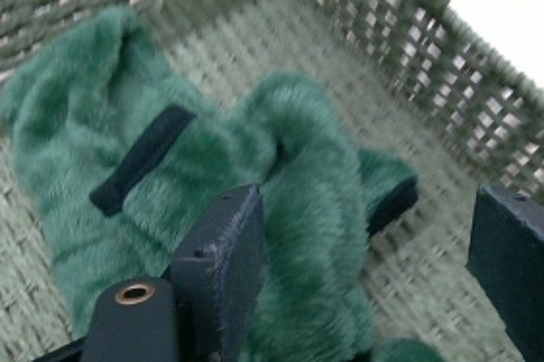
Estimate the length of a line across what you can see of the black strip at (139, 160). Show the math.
Real span ≈ 5.1 cm
Edge pixels: (100, 207), (183, 110)
Span in the image = sqrt((183 - 100)^2 + (207 - 110)^2) = 128 px
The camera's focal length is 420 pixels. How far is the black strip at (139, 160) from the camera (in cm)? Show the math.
Depth = focal length * real span / span in the image = 420 * 5.1 / 128 = 16.7 cm
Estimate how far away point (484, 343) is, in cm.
17.6
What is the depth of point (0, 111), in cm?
20.0
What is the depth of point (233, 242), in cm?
7.9
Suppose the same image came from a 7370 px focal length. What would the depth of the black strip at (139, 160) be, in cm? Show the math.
Depth = focal length * real span / span in the image = 7370 * 5.1 / 128 = 293.6 cm
